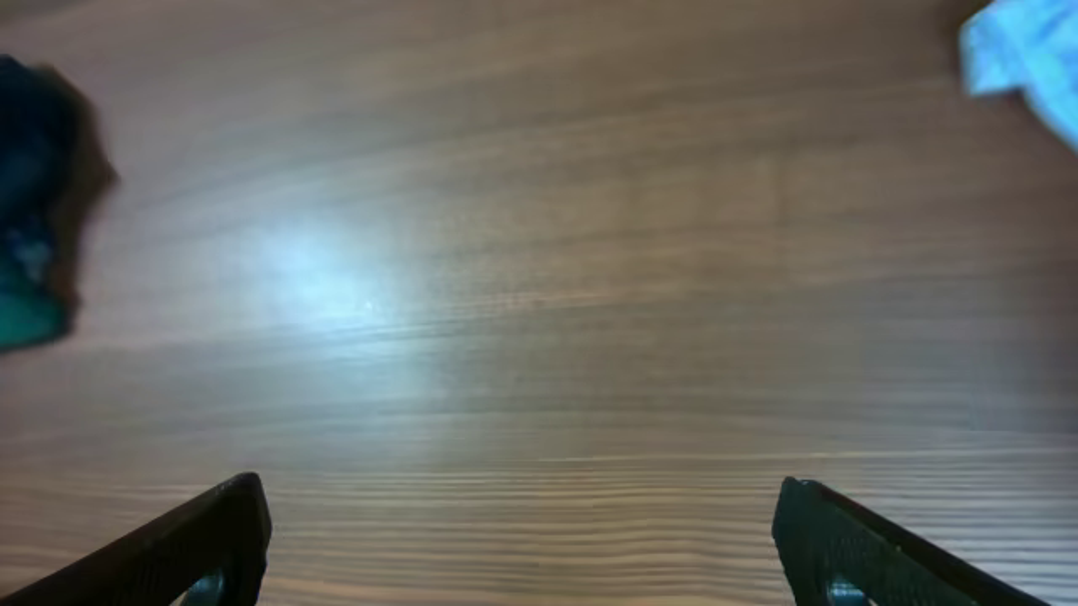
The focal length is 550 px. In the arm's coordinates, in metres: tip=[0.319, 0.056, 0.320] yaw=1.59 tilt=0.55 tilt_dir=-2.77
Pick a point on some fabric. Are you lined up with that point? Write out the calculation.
Fabric: at (1019, 36)
Where the gripper would land: (624, 382)
Offset right in the picture ≈ 0.252 m
Offset up in the picture ≈ 0.227 m
Picture right, in the arm's axes = (cos(yaw), sin(yaw)) = (cos(1.59), sin(1.59)) = (-0.019, 1.000)
Picture up, in the arm's axes = (-sin(yaw), cos(yaw)) = (-1.000, -0.019)
Move = offset right · picture right + offset up · picture up = 0.252 · (-0.019, 1.000) + 0.227 · (-1.000, -0.019) = (-0.232, 0.248) m
New position = tip + move = (0.319, 0.056) + (-0.232, 0.248) = (0.087, 0.304) m
Length of the move = √((-0.232)² + 0.248²) = 0.340 m
Lined up (within 0.02 m)? 0.340 ≥ 0.02, so no
